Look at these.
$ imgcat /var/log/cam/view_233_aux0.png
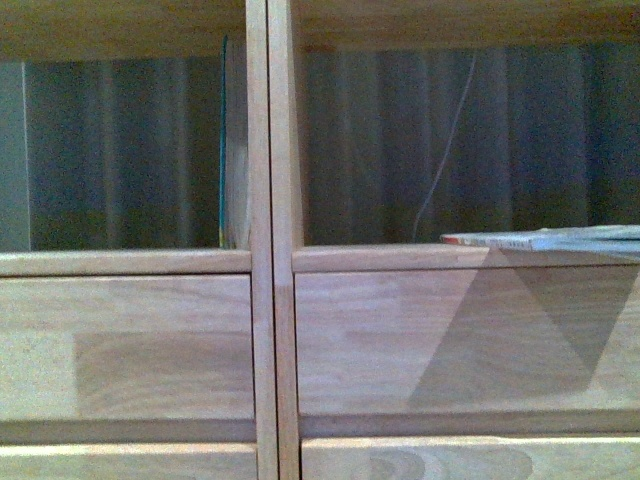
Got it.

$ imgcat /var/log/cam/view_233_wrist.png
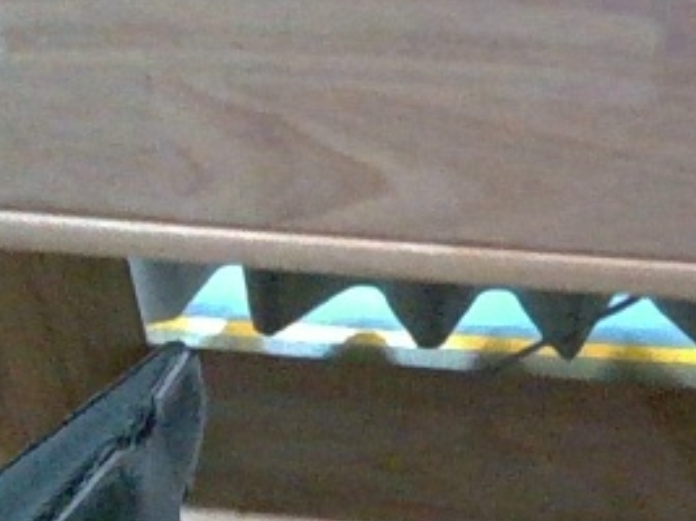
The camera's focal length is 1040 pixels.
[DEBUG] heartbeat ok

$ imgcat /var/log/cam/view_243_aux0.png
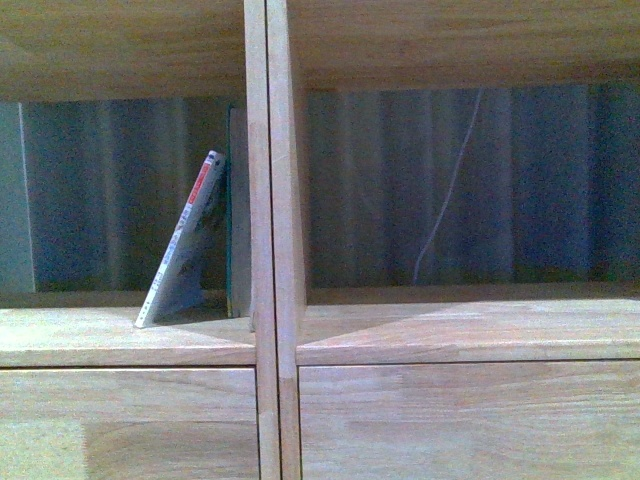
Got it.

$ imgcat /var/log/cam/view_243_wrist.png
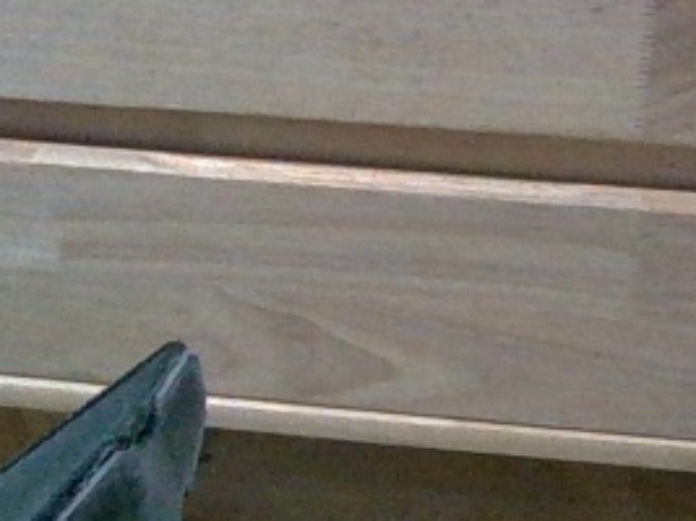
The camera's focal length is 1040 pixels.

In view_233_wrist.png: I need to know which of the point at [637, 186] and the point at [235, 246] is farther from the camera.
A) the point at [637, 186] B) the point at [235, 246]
B) the point at [235, 246]
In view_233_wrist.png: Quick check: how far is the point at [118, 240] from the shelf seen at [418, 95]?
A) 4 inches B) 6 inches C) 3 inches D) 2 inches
B) 6 inches
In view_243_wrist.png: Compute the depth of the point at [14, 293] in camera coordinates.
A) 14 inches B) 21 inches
B) 21 inches
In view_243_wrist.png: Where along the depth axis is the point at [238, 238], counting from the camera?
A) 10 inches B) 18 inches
B) 18 inches
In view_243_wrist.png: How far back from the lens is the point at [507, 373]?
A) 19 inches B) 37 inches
A) 19 inches
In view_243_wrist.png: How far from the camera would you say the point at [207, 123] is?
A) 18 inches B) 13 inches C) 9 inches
A) 18 inches
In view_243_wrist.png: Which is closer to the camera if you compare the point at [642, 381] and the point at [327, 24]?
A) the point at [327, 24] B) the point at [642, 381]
A) the point at [327, 24]
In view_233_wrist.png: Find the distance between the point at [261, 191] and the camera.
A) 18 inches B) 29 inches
A) 18 inches
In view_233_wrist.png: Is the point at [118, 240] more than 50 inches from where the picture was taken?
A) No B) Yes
A) No
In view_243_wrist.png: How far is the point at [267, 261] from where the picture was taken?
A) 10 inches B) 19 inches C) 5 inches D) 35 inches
B) 19 inches
